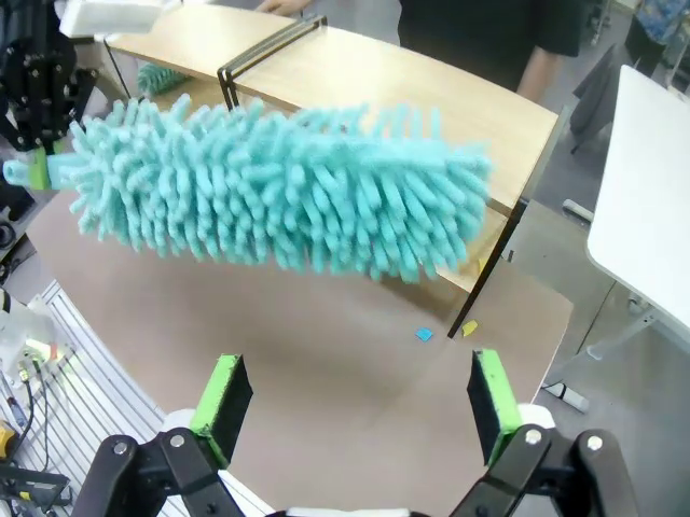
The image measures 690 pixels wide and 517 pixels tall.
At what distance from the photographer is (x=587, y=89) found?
1871 millimetres

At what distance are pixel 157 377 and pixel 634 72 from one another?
1831 millimetres

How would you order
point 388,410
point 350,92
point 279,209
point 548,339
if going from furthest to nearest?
point 548,339 → point 388,410 → point 350,92 → point 279,209

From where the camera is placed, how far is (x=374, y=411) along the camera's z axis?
58.2 cm

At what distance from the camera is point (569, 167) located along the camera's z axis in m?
1.999

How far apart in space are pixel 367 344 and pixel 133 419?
0.538 metres

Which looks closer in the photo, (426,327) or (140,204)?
(140,204)

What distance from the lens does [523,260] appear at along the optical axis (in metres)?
1.707

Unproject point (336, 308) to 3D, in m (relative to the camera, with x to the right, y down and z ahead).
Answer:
(-0.016, 0.073, 0.674)

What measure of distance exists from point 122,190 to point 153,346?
51.2 cm

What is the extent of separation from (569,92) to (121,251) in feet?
9.886

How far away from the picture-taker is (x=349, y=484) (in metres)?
0.525

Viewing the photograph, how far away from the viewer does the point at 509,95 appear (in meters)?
0.438

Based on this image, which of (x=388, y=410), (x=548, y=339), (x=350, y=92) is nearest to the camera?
(x=350, y=92)

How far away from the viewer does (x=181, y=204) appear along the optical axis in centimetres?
21.6

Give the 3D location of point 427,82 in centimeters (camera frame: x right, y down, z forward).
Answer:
(10.4, -23.5, 45.3)

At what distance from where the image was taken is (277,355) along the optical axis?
0.633 metres

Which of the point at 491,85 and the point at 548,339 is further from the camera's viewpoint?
the point at 548,339

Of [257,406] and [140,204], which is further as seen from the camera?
[257,406]

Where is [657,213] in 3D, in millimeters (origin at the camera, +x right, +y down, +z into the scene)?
(780, -132, 749)

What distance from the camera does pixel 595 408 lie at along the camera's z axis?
4.295 feet

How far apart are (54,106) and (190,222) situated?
0.177m

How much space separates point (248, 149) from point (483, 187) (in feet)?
0.438
